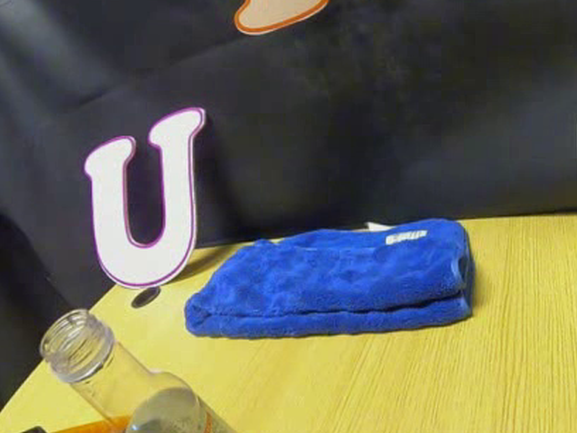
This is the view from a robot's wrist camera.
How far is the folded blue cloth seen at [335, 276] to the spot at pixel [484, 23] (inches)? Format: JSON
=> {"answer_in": 14.6}
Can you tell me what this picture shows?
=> A folded blue cloth lies on a yellow wood-grain table near a white letter U and a clear open bottle, with a dark backdrop behind them.
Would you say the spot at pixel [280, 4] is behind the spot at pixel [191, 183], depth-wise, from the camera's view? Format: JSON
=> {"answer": false}
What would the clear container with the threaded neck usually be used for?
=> Holding liquids
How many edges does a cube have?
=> A cube has twelve edges.
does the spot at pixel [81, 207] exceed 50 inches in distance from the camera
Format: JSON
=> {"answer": false}
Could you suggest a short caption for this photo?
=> Tabletop still life against a dark backdrop
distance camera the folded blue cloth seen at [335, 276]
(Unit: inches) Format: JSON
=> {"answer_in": 19.7}
